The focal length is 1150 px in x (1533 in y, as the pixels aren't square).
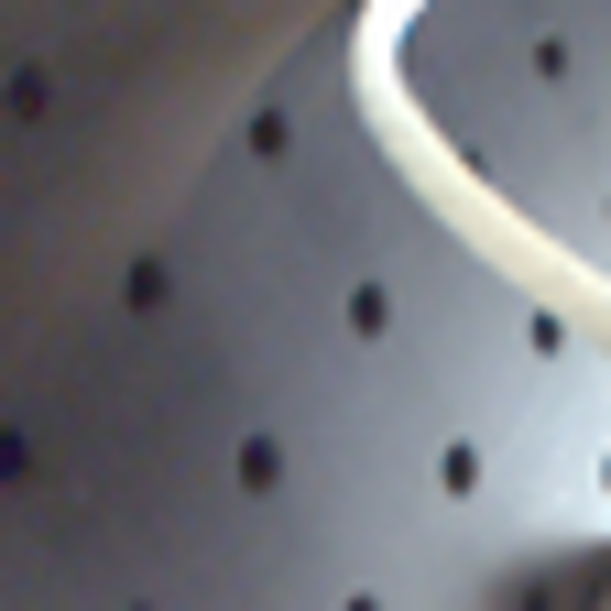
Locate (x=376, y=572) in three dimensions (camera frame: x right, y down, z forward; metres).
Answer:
(0.011, 0.032, 0.179)

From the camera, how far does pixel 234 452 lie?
6.60 inches

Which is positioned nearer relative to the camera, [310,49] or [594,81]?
[310,49]

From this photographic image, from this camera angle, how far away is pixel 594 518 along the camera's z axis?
0.202 meters

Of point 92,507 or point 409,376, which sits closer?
point 92,507

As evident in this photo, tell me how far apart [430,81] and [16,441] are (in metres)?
0.080

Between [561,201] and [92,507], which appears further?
[561,201]

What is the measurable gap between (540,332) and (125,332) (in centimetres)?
7.9

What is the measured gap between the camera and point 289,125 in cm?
17.4

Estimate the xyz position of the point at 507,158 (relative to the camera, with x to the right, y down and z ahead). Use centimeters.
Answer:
(3.4, -1.9, 19.4)

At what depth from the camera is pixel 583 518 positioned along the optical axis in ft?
0.659

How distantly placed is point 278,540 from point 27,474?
0.039 metres

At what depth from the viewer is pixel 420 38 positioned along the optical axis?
18.6cm

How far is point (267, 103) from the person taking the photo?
17.2cm

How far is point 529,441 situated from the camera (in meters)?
0.195

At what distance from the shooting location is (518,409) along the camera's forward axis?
194mm

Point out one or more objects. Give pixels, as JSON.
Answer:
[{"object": "cable", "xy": [376, 49]}]
